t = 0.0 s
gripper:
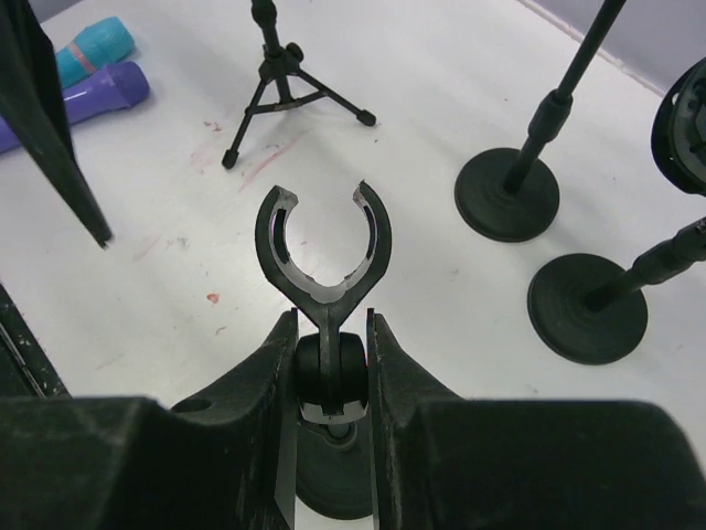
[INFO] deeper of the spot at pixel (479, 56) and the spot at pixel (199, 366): the spot at pixel (479, 56)
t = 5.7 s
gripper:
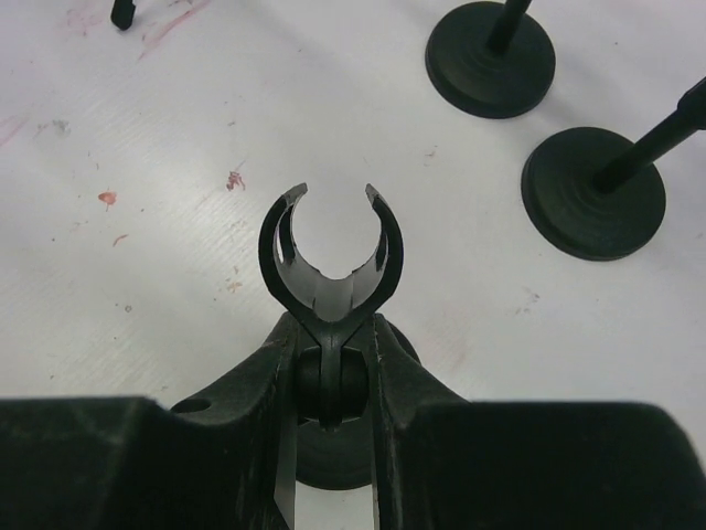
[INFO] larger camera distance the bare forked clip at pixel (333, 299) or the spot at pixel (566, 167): the spot at pixel (566, 167)
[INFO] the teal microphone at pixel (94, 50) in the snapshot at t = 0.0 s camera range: 52.0 centimeters
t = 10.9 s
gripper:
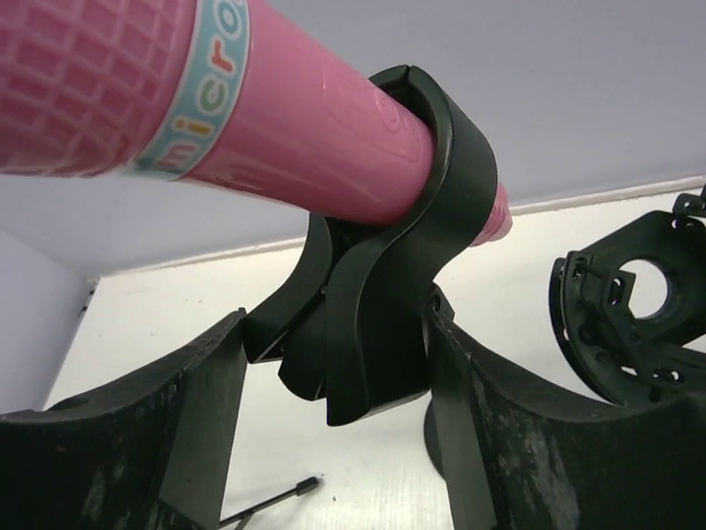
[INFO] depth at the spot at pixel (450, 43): 35.3 centimeters
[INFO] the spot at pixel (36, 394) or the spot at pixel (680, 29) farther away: the spot at pixel (36, 394)
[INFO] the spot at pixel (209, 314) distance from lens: 58.1 centimeters
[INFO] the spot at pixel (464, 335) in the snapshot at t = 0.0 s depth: 41.9 centimeters
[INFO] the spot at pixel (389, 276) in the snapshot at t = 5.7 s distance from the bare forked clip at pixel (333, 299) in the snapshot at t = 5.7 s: 2.2 centimeters
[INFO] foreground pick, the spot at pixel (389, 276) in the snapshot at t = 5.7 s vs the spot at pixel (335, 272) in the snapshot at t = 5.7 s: the spot at pixel (389, 276) in the snapshot at t = 5.7 s
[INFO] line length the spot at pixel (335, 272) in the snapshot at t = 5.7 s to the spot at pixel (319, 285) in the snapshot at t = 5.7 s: 17.2 centimeters
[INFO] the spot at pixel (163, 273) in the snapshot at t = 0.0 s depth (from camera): 45.0 centimeters
